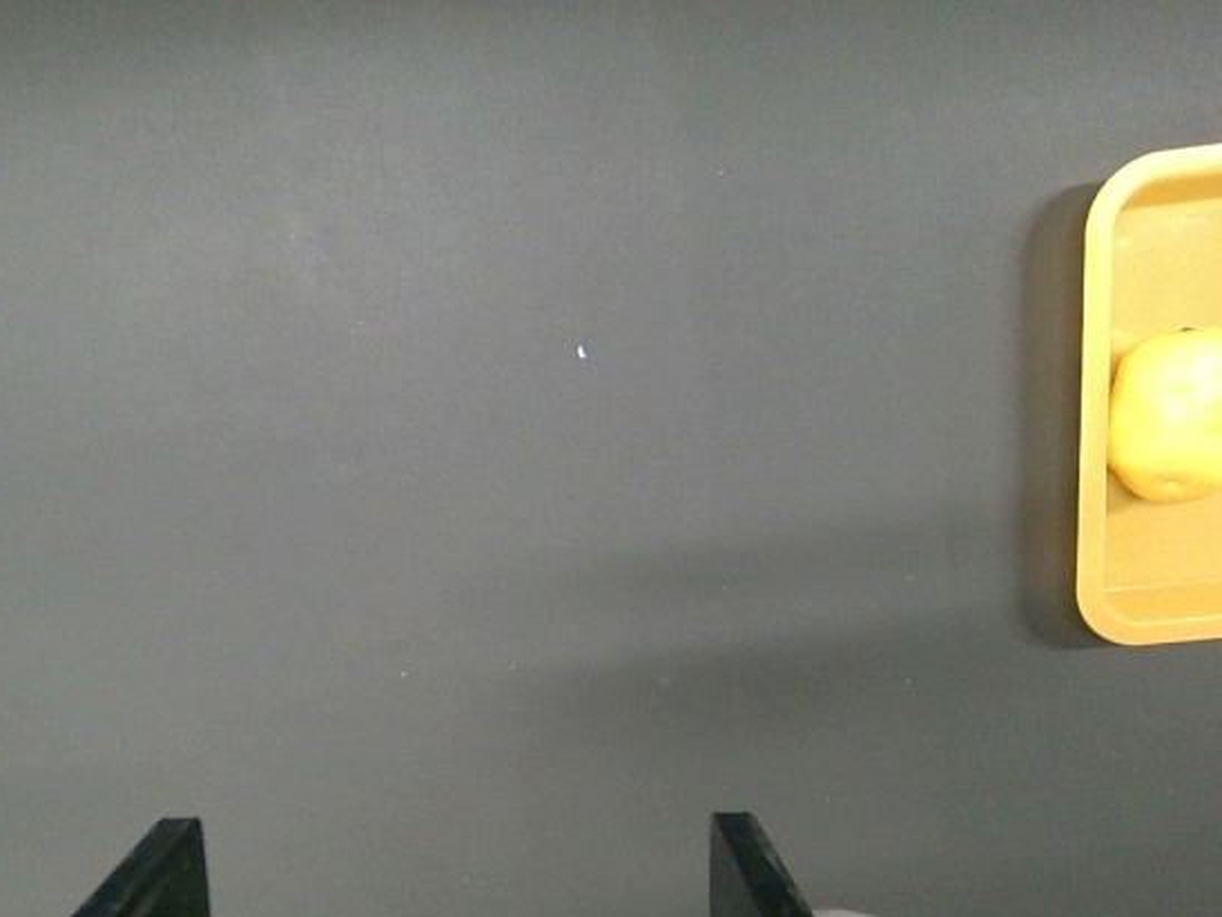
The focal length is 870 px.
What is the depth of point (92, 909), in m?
0.119
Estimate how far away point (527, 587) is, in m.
0.522
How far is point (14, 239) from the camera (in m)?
0.488
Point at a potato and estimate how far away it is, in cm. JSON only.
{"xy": [1169, 418], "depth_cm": 44.2}
